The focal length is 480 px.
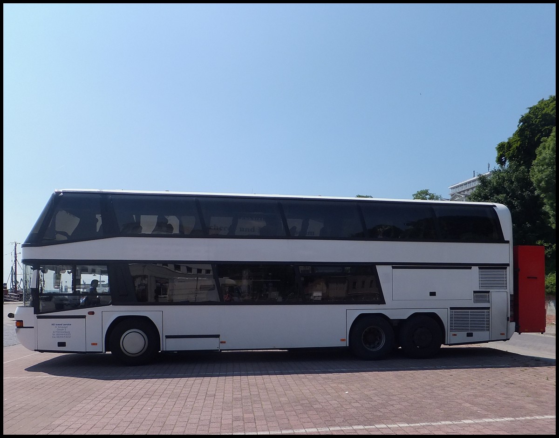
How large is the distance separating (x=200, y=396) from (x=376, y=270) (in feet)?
18.9

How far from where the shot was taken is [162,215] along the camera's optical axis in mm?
11391

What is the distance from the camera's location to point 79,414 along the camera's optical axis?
273 inches

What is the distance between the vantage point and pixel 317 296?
11.8 meters

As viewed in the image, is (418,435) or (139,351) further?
(139,351)

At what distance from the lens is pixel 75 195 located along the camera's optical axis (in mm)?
11227

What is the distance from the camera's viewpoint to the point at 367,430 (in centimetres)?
595

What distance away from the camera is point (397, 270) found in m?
12.1

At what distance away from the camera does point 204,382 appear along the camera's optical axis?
9.23 meters

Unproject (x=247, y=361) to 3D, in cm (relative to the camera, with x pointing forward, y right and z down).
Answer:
(1185, -81, 357)

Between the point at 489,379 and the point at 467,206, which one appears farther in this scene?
the point at 467,206

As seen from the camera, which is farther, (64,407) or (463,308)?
(463,308)

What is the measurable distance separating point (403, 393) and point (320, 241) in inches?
180

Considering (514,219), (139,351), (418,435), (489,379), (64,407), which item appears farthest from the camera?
(514,219)

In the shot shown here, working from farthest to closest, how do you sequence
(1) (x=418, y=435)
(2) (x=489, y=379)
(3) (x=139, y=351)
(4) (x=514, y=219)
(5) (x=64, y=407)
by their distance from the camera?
(4) (x=514, y=219)
(3) (x=139, y=351)
(2) (x=489, y=379)
(5) (x=64, y=407)
(1) (x=418, y=435)

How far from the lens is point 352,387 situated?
864cm

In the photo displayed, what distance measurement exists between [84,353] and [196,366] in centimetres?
259

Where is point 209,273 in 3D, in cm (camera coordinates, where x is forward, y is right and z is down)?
(1136, -167, 131)

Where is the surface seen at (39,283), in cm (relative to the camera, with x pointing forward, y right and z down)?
(1091, -551, 149)

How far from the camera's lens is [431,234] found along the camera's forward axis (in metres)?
12.3

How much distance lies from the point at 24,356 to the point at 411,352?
10897 millimetres

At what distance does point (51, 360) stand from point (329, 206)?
8243 millimetres

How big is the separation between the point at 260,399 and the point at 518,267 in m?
8.57
